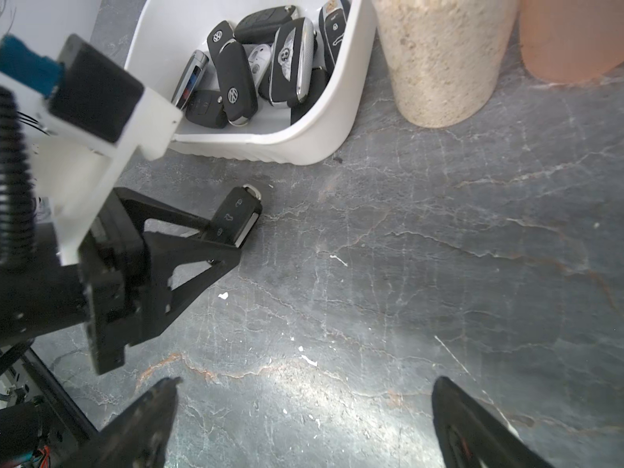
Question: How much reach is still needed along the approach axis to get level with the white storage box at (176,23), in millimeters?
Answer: About 290 millimeters

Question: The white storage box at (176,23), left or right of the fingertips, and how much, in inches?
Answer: Left by 5.7 inches

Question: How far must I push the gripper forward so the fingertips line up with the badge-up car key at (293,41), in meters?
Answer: About 0.192 meters

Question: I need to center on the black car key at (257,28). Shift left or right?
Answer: Left

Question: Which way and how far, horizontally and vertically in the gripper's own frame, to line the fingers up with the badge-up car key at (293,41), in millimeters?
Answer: Left by 12 millimeters, up by 123 millimeters

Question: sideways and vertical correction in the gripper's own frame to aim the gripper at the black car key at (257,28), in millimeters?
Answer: Left by 49 millimeters, up by 140 millimeters

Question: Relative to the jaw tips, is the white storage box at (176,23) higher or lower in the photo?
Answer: Higher

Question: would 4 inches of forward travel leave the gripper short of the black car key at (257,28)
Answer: Yes

